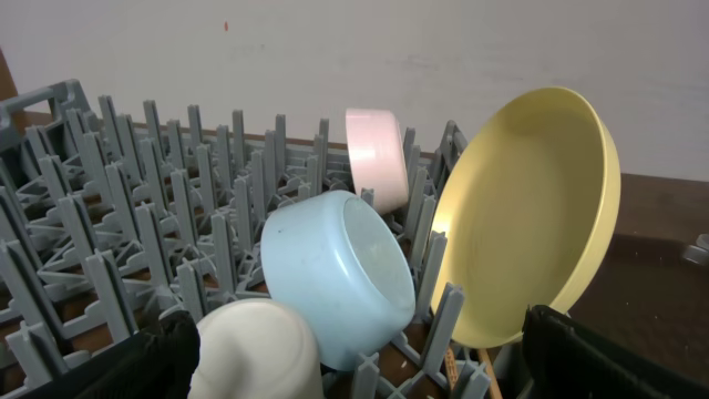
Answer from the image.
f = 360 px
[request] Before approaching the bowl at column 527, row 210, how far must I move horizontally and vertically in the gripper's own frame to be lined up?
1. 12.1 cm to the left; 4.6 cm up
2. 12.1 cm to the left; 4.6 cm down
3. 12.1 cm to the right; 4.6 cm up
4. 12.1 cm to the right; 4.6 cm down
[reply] 4
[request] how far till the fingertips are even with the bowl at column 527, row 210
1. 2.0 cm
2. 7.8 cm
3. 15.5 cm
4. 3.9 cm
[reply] 3
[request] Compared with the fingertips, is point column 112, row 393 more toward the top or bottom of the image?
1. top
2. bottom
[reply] 2
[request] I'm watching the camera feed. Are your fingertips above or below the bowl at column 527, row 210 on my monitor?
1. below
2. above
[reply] 1
